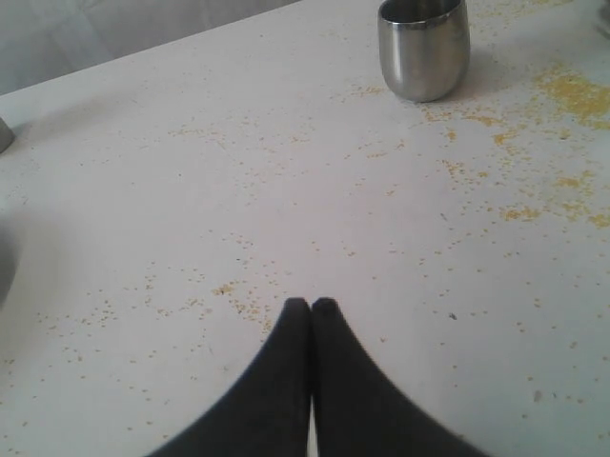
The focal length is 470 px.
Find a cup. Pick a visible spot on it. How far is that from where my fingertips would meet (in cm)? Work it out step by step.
Where the fingertips would meet: at (310, 332), depth ≈ 12.0 cm
Cup: at (424, 35), depth ≈ 35.7 cm
Forward = object depth − fingertip depth = 35.7 − 12.0 = 23.7 cm
Right of the fingertips ≈ 9.0 cm
Down from the fingertips ≈ -16.2 cm
Total distance = √(forward² + right² + down²) = √(23.7² + 9.0² + (-16.2)²) = 30.1 cm
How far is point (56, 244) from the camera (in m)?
0.390
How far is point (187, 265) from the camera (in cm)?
33.3
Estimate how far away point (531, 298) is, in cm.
25.1
